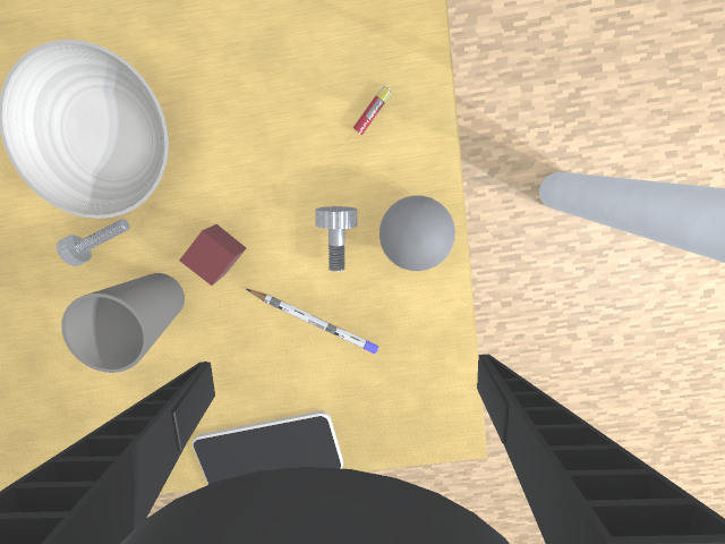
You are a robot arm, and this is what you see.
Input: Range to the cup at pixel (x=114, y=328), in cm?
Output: 39.2
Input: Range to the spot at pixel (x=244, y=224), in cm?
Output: 41.1
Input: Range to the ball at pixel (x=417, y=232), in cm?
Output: 34.3
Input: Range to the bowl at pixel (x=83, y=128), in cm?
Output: 38.7
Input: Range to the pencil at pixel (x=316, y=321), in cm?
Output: 42.7
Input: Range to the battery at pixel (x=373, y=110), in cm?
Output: 37.0
